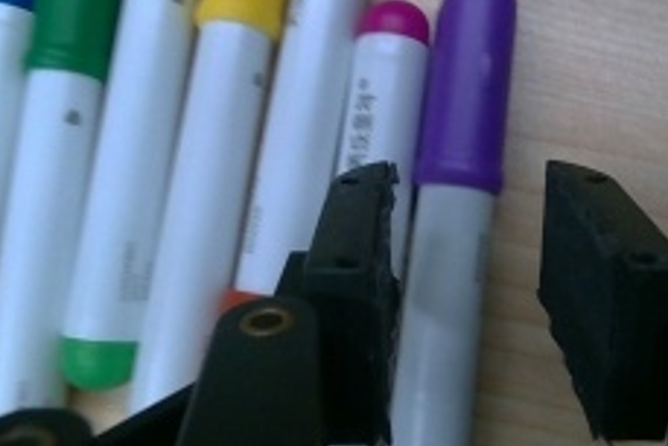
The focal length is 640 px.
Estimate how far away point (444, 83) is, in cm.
12.3
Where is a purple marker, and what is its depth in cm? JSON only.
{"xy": [456, 173], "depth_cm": 11.9}
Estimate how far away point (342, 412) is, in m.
0.075
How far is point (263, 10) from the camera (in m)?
0.129
